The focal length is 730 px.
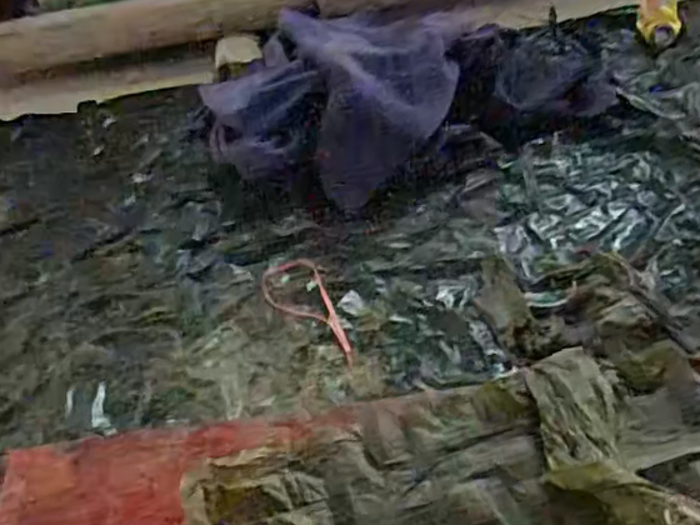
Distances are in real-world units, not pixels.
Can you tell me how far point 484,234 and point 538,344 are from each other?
24.0 centimetres

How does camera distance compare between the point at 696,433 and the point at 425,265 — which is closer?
the point at 696,433

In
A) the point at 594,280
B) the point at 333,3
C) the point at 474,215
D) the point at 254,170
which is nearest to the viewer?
the point at 594,280

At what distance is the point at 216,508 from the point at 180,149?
104.5 centimetres

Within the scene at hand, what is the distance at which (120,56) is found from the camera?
1759 millimetres

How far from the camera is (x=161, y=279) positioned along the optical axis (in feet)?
4.000

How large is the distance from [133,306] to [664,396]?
2.882 ft

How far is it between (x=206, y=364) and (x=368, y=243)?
33.6 cm

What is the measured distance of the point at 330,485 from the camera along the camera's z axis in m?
0.521

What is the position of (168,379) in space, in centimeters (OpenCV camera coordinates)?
(-27.0, 17.3, 107.5)

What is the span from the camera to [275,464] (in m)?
0.536

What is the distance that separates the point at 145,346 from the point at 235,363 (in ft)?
0.490

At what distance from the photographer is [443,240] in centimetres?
119.0

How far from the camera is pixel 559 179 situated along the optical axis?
1.305m

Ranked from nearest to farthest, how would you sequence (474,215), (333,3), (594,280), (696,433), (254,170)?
(696,433) → (594,280) → (474,215) → (254,170) → (333,3)

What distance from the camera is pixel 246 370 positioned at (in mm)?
1080

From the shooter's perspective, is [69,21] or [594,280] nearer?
[594,280]

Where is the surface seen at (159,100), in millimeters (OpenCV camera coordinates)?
(-416, -353, 1582)

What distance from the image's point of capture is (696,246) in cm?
112.3

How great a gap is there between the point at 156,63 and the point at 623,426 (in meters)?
1.538

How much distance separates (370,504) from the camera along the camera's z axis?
50.6 centimetres

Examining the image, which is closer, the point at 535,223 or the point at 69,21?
the point at 535,223

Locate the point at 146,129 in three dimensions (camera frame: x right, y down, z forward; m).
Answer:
(-0.425, -0.279, 1.520)
